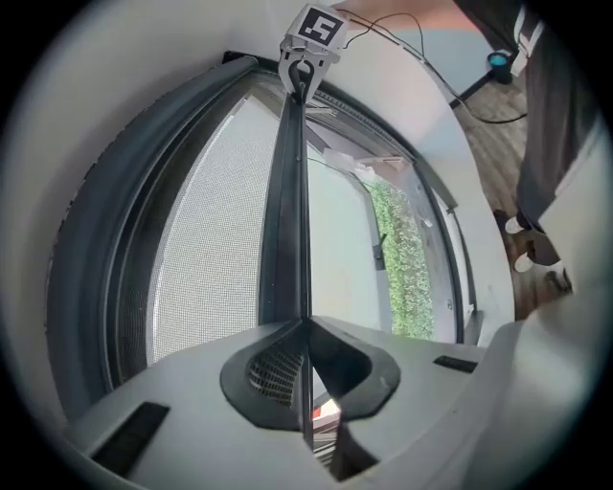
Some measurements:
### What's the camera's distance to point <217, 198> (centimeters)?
22.9

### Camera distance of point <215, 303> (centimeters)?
18.6

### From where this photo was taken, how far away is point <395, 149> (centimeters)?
50.7

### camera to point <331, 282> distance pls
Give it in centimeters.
39.2

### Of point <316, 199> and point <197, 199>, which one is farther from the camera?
point <316, 199>

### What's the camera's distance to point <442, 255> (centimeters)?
44.5

